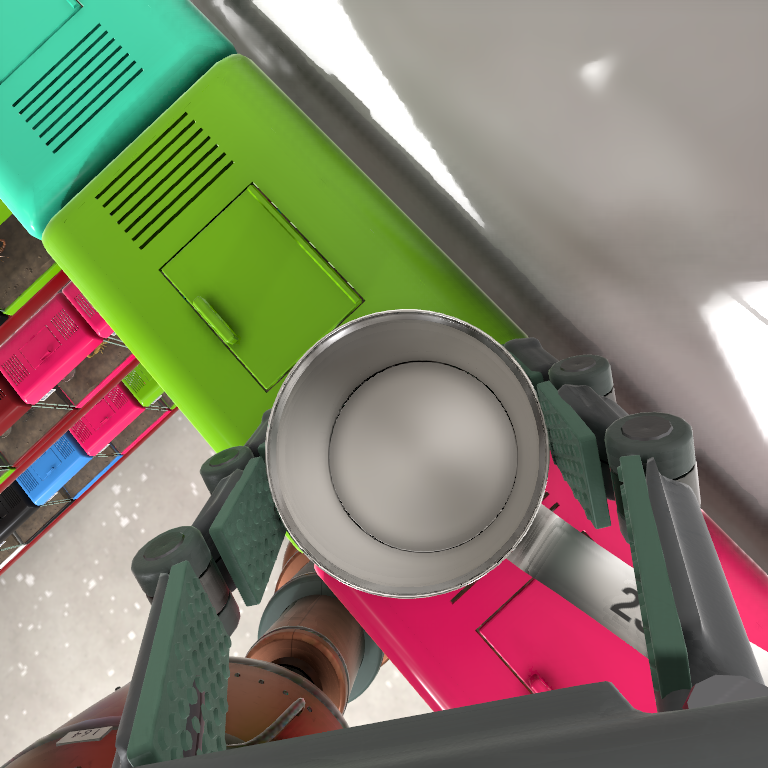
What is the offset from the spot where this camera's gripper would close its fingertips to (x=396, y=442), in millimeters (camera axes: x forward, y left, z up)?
(26, 2, -9)

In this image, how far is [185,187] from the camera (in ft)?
0.856

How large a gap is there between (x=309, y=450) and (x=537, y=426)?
79mm

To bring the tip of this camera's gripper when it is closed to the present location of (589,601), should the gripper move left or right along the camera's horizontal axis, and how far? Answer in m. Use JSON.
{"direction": "right", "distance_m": 0.045}

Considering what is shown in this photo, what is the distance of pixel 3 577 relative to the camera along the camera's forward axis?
202.0 cm

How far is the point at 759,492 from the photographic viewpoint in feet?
0.705

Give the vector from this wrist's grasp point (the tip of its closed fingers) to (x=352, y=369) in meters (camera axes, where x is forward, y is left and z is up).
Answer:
(0.014, 0.018, 0.019)

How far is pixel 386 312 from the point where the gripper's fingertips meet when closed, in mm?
39

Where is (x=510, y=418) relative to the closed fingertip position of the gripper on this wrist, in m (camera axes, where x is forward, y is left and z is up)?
(0.017, -0.039, 0.001)

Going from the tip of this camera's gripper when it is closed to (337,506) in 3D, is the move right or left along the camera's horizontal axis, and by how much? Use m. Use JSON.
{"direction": "left", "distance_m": 0.024}

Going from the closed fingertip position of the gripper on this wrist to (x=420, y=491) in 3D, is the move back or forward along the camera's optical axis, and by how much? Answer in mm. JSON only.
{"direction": "forward", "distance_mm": 21}

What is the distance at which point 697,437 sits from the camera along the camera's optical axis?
22.4 centimetres

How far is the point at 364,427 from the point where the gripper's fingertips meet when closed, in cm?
3.2

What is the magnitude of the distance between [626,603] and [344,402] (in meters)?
0.114

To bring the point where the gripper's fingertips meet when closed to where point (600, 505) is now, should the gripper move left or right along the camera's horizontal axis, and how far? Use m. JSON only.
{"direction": "right", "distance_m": 0.041}

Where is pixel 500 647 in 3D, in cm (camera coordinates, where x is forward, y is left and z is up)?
(22.3, -5.0, -11.3)

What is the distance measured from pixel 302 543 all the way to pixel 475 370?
0.083m

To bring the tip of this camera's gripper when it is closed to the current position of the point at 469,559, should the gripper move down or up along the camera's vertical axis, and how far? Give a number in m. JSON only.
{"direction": "down", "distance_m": 0.038}

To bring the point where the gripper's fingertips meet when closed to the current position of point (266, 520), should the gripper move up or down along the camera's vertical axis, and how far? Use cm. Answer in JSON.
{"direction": "down", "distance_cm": 2.4}

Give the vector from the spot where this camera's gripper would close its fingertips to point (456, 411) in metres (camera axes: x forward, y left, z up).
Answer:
(0.024, -0.020, 0.003)
